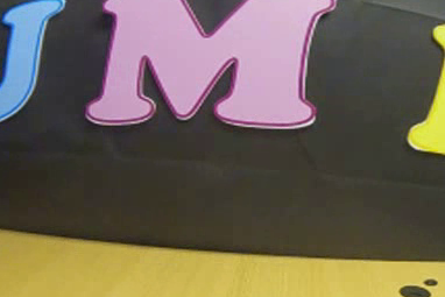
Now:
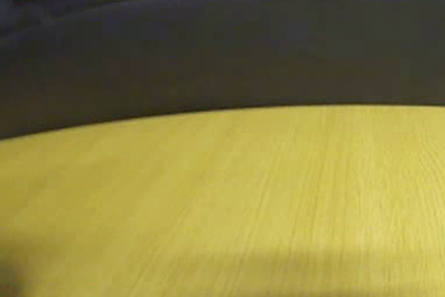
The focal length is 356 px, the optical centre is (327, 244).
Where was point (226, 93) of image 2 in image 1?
[237, 244]
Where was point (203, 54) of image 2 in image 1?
[227, 213]
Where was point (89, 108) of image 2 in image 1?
[123, 229]
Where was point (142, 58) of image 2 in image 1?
[180, 205]
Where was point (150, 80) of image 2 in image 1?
[182, 223]
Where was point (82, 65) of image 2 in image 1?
[127, 194]
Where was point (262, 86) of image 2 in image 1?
[264, 243]
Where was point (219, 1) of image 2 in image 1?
[247, 177]
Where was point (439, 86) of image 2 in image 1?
[384, 248]
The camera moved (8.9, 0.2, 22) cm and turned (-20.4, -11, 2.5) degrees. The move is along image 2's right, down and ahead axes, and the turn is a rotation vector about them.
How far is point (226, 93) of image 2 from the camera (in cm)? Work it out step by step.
Same point in image 1: (237, 244)
Lens distortion: too large to triangulate
Estimated depth ≈ 42.8 cm
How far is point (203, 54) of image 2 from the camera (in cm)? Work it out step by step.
Same point in image 1: (227, 213)
Lens distortion: too large to triangulate
Estimated depth ≈ 36.5 cm
